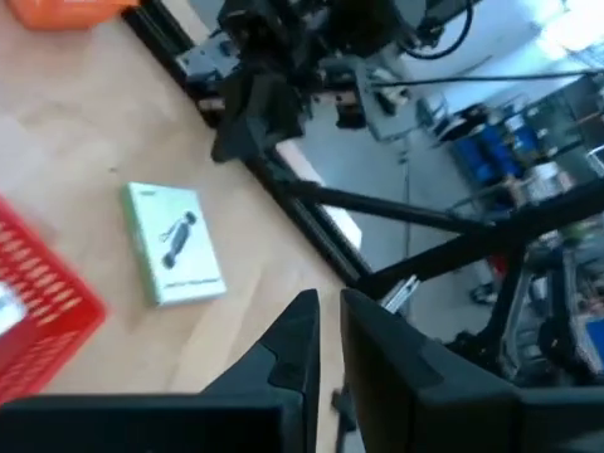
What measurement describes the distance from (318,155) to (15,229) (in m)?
2.553

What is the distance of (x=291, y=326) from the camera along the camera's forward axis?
8.1 centimetres

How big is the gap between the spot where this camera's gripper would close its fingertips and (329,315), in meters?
0.487

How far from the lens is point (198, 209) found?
426mm

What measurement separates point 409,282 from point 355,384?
0.550 meters

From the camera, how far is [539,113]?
4.259 meters

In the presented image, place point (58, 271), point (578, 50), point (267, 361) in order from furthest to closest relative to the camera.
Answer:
point (578, 50), point (58, 271), point (267, 361)

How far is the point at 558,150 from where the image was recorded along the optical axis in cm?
422.9

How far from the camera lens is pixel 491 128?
448.0 centimetres

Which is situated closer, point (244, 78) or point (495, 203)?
point (244, 78)

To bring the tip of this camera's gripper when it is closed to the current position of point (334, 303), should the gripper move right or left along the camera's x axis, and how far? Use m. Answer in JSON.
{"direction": "right", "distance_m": 0.040}

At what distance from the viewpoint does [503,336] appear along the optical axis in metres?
0.705

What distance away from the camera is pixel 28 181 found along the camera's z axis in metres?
0.305

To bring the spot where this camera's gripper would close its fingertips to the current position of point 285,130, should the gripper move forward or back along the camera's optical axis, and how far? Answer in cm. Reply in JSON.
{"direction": "forward", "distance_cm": 24.0}

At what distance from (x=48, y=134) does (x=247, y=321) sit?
260 millimetres

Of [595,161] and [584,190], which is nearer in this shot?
[584,190]

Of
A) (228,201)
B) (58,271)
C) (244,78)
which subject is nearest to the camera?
(58,271)

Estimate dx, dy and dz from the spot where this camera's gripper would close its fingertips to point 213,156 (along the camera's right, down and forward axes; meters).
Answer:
(-0.076, -0.074, 0.205)

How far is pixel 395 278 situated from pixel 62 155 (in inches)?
18.78

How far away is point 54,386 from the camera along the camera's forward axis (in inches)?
10.24

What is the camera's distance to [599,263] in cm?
418.3

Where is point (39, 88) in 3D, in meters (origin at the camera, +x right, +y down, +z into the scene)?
(-0.230, -0.121, 0.347)

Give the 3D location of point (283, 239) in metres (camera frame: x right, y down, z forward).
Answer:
(-0.026, 0.019, 0.569)

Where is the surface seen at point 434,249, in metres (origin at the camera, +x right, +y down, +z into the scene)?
(0.192, 0.034, 0.598)

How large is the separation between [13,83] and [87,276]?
17.4 centimetres

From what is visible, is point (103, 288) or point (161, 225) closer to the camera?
point (103, 288)

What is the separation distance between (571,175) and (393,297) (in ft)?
14.329
